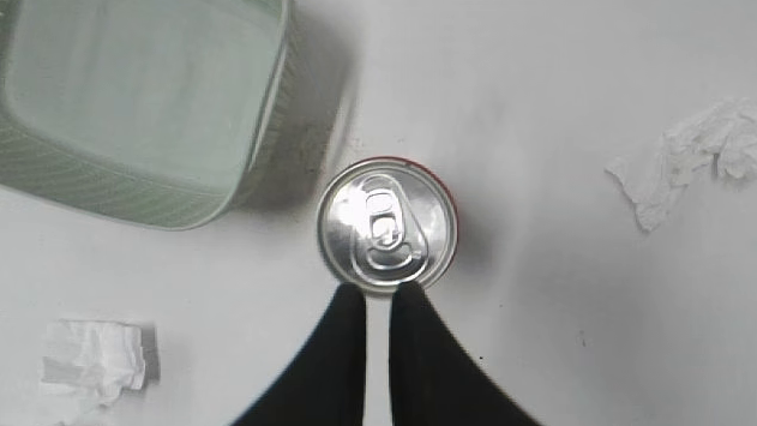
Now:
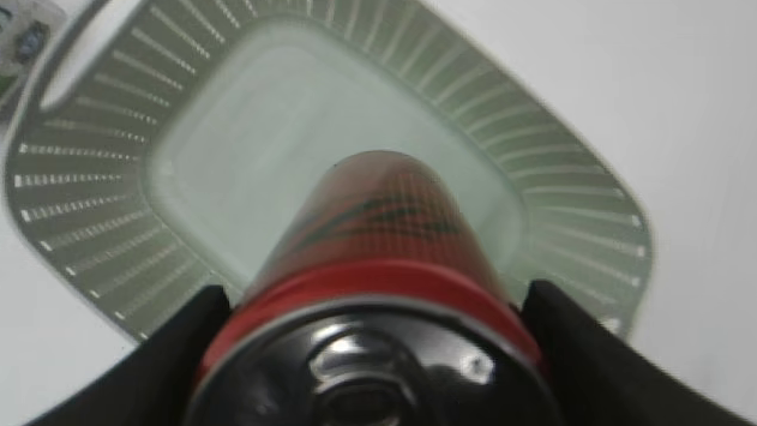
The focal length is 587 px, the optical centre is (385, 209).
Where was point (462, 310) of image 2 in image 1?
moved
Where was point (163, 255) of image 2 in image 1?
[19, 145]
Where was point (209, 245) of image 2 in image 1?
[63, 134]
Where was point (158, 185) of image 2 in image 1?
[10, 101]
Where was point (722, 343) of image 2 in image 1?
[514, 54]
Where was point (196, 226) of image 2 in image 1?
[48, 123]
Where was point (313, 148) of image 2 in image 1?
[109, 26]
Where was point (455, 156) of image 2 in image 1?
out of view
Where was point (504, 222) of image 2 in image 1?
[279, 23]
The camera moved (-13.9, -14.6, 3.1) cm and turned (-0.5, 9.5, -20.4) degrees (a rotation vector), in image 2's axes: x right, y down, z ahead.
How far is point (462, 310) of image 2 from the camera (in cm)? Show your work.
Match in image 1: it moved, so can't triangulate
Estimated depth ≈ 8.4 cm
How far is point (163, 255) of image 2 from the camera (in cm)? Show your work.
Match in image 1: (19, 145)
Lens distortion: small
With the camera's turn undone = (19, 145) rotated by (0.5, -9.5, 20.4) degrees = (-77, -26)
Disparity in y = -26 - 255 = -281 px
Pixels from centre = -26 - 209 = -235 px
Depth = (focal length × move down - pixels from centre × move ahead) / disparity = (587 × (-14.6) - (-235) × 3.1) / (-281) = (-8570.2 - (-728.5)) / (-281) = -7841.7 / (-281) = 27.9 cm
